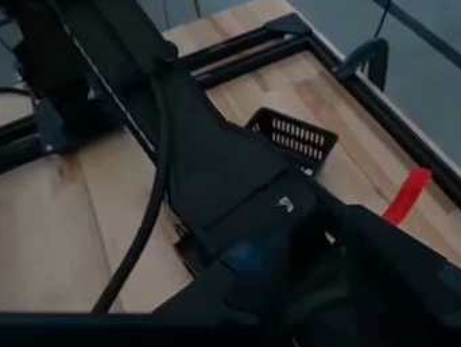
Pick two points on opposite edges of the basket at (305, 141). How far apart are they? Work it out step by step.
Real size: about 10.9 cm
Edge pixels: (254, 113), (327, 157)
Size in pixels = sqrt((327 - 254)^2 + (157 - 113)^2) = 85 px
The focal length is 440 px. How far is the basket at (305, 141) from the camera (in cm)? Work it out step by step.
Distance from the camera = focal length * real size / size in pixels = 440 * 10.9 / 85 = 56.4 cm
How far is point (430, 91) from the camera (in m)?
1.838
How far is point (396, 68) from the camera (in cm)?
195.1
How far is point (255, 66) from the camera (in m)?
0.702
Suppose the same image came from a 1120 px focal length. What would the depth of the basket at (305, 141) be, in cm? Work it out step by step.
Distance from the camera = focal length * real size / size in pixels = 1120 * 10.9 / 85 = 143.6 cm
